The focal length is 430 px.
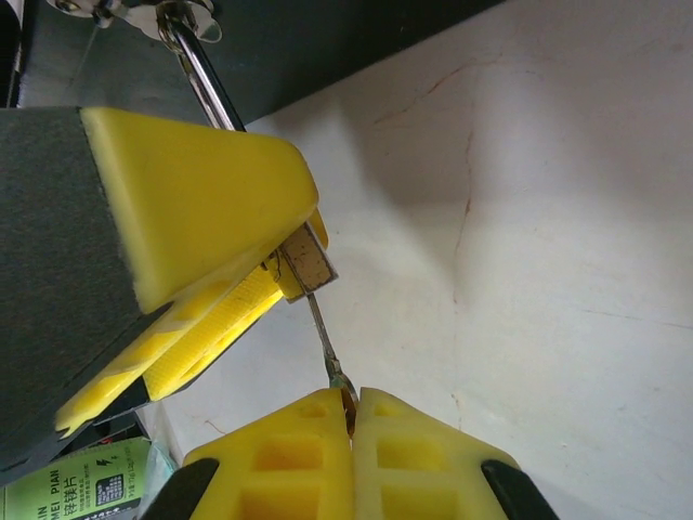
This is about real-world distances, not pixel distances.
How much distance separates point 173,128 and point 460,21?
7.7 cm

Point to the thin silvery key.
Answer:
(323, 330)

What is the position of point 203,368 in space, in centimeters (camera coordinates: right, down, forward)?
(-3.9, 3.0, 11.7)

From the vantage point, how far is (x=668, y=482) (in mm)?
72

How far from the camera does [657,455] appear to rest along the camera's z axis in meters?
0.073

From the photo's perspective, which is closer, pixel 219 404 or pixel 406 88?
pixel 406 88

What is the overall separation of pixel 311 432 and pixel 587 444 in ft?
0.178

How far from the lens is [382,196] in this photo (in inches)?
4.99

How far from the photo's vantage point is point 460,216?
10.5 centimetres

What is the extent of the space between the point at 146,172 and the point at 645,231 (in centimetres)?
8.4

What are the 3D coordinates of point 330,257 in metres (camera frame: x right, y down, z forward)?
(-0.004, 0.000, 0.146)

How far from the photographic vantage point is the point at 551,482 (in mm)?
87

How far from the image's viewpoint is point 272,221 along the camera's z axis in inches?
2.96

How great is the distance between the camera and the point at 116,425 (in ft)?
0.402

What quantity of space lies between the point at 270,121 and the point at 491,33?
104 millimetres

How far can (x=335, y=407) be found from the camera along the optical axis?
0.081 meters

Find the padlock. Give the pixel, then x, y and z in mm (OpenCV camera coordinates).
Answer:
(305, 261), at (-8, 1, 89)

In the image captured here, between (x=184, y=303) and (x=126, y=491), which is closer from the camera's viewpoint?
(x=184, y=303)

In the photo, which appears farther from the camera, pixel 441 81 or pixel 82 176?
pixel 441 81
